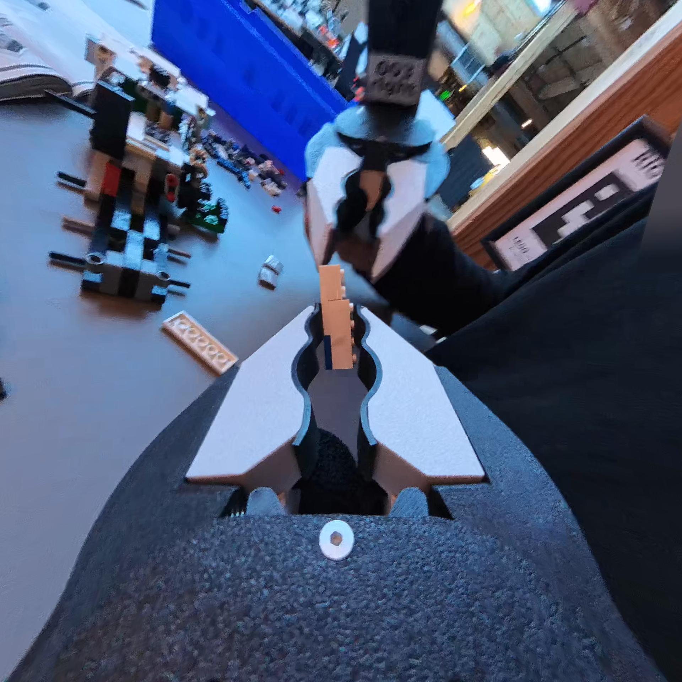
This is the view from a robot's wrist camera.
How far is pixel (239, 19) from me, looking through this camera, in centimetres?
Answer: 35.4
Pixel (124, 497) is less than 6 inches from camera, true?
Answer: Yes
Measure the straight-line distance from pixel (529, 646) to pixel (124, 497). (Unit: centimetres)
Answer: 7.4
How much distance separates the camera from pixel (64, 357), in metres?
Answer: 0.139
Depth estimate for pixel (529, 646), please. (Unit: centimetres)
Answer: 3.9
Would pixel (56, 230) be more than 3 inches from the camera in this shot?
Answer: Yes
